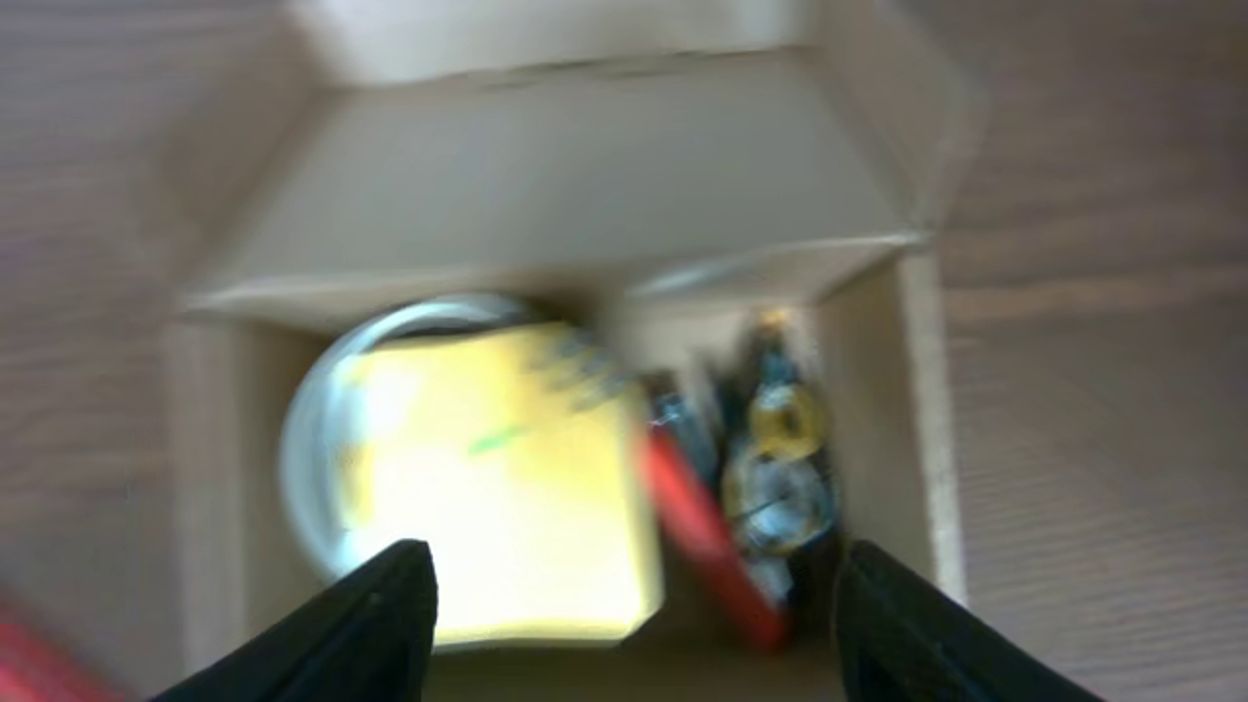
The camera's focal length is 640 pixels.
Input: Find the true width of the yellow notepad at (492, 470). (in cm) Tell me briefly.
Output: 8 centimeters
